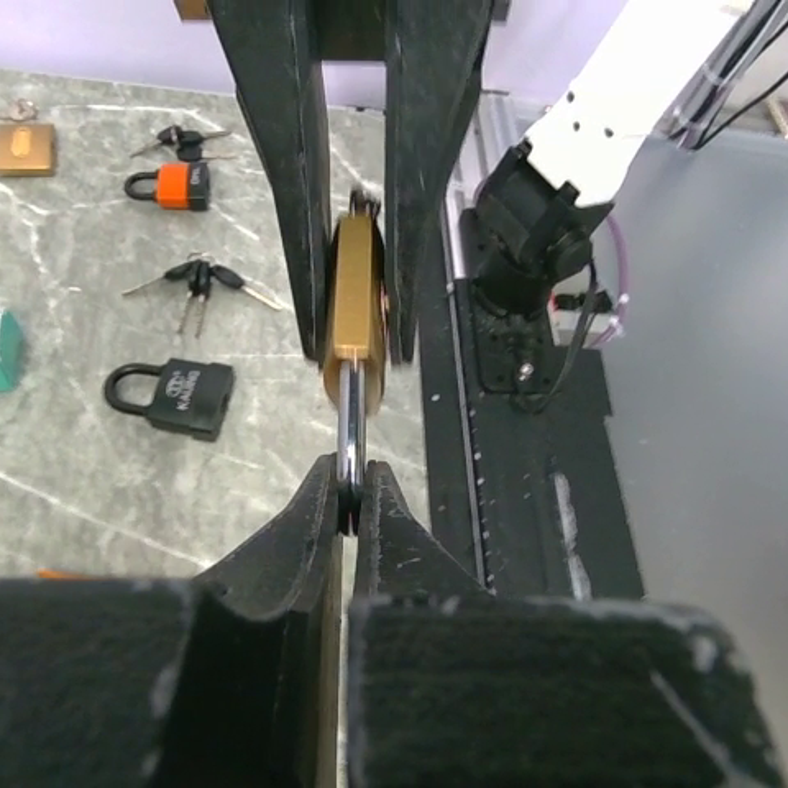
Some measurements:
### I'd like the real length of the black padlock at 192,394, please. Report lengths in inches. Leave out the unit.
3.7

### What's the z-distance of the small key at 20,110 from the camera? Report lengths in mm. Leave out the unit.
592

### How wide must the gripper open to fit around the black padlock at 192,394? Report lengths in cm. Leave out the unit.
5.2

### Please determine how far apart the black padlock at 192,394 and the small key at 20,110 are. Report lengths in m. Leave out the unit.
0.363

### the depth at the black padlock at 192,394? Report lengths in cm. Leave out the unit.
45.1

